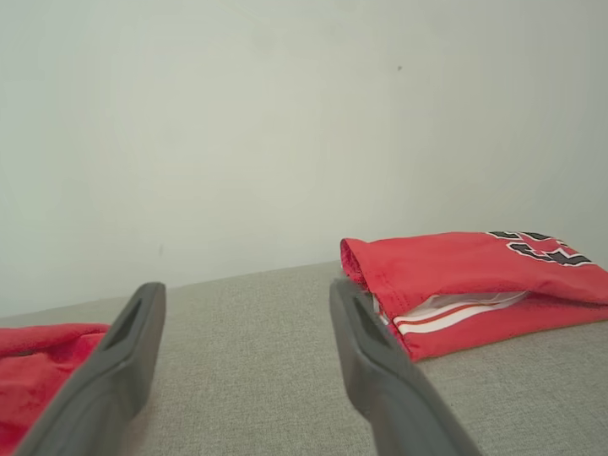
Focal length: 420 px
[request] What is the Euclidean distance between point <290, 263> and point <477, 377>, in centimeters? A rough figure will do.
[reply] 41 centimeters
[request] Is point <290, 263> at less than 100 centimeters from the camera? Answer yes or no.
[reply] yes
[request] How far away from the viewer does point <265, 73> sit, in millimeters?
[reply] 581 millimeters
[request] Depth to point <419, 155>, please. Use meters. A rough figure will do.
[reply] 0.64 meters
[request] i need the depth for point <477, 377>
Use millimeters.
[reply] 276 millimeters
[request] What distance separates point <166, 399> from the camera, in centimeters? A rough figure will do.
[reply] 27 centimeters
